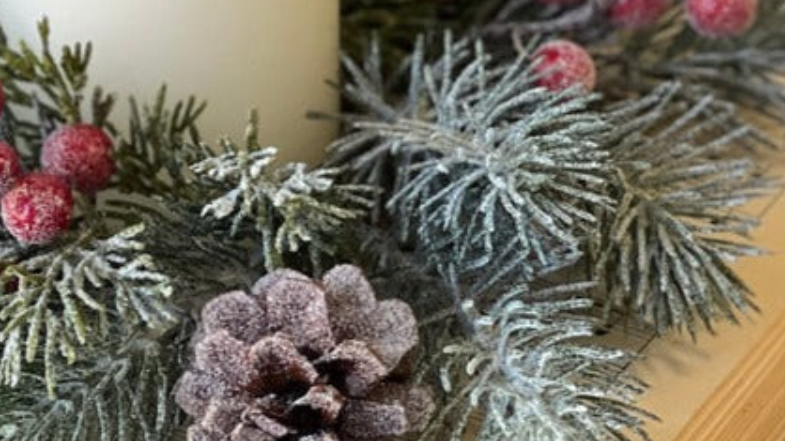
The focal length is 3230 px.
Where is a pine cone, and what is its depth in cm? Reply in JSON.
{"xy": [303, 391], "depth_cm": 61.9}
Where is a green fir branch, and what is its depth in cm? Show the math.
Position in the image: (476, 160)
Edge pixels: (352, 111), (607, 209)
Span in the image = sqrt((607 - 352)^2 + (209 - 111)^2) = 273 px
Real span ≈ 5.5 cm
Depth = focal length * real span / span in the image = 3230 * 5.5 / 273 = 65.1 cm
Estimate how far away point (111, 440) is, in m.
0.631
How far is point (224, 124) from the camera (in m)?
0.668
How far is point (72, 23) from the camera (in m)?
0.661
